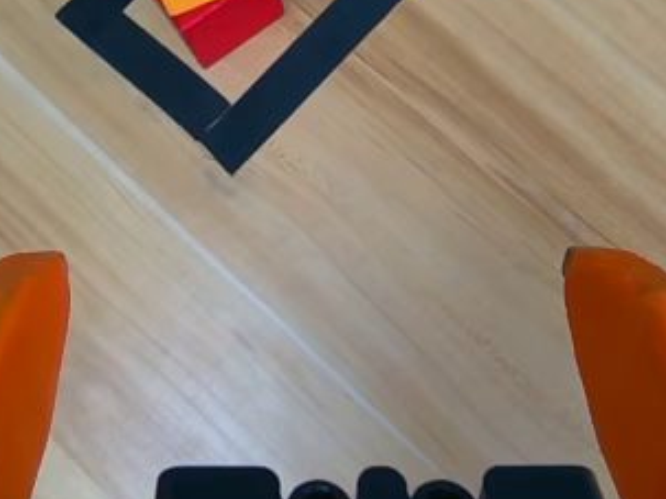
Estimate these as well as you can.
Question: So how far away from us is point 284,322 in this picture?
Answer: 325 millimeters

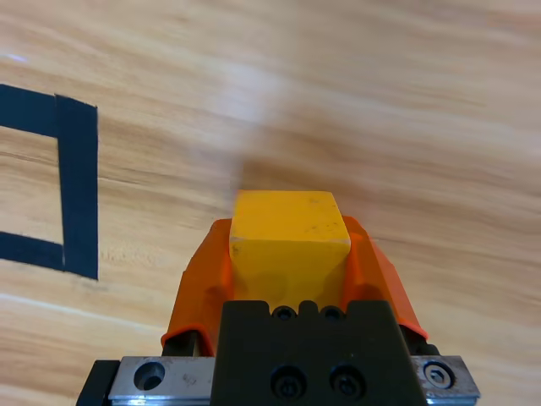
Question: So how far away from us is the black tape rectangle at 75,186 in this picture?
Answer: 169 millimeters

